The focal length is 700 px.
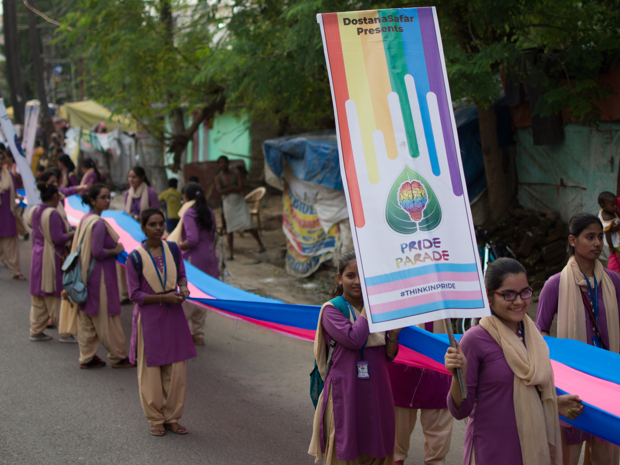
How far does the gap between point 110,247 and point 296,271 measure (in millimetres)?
4911

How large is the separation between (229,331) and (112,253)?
2.31 metres

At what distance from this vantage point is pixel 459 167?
2779 millimetres

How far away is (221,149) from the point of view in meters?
21.6

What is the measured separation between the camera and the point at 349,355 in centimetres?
350

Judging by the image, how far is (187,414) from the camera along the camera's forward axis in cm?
575

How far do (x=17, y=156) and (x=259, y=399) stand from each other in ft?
18.5

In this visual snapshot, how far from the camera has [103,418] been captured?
562cm

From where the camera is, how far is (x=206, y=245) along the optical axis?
25.2 feet

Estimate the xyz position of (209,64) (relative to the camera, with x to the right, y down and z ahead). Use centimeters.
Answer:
(-169, -284, 1182)

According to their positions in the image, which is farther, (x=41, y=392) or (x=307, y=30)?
(x=307, y=30)

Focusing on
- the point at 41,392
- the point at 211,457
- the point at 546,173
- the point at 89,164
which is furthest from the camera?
the point at 89,164

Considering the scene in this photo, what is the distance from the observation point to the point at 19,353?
24.1ft

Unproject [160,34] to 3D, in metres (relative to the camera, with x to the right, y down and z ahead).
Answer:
(-3.00, -3.98, 14.10)

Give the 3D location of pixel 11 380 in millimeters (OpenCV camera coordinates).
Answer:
(-2738, 1357, 6503)

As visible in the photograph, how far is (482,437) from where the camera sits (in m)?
2.81

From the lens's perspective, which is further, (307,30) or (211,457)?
(307,30)

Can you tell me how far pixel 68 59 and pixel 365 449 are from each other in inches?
1046

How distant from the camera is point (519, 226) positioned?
986cm

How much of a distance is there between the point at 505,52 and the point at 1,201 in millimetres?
7775

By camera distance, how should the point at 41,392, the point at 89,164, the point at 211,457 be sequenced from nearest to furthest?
1. the point at 211,457
2. the point at 41,392
3. the point at 89,164

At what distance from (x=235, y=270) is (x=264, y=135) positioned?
897cm

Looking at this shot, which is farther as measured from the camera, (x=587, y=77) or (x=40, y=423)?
(x=587, y=77)
